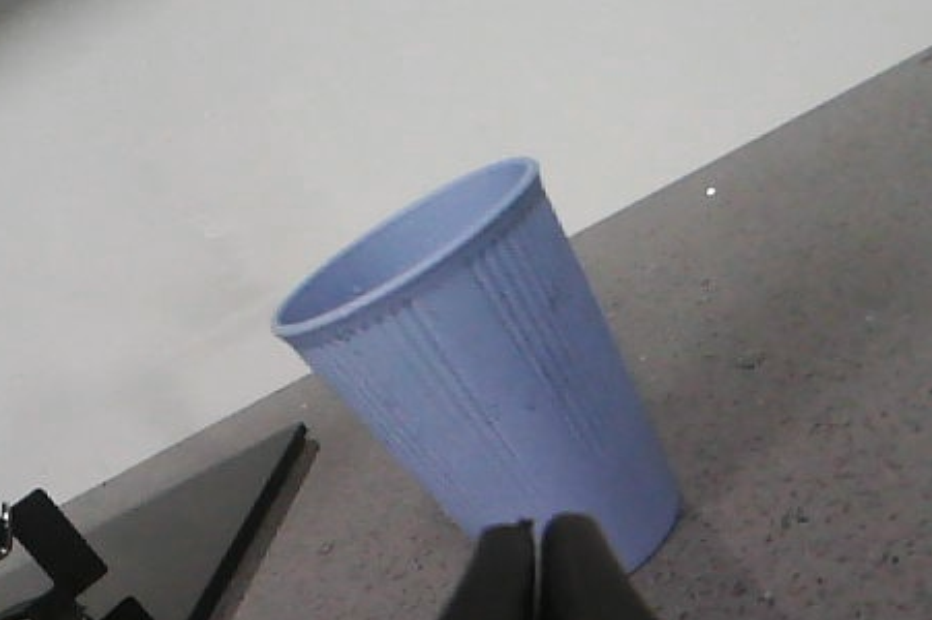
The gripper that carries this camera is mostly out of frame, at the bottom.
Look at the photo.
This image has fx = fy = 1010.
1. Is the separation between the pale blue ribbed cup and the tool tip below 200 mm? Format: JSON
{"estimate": true}
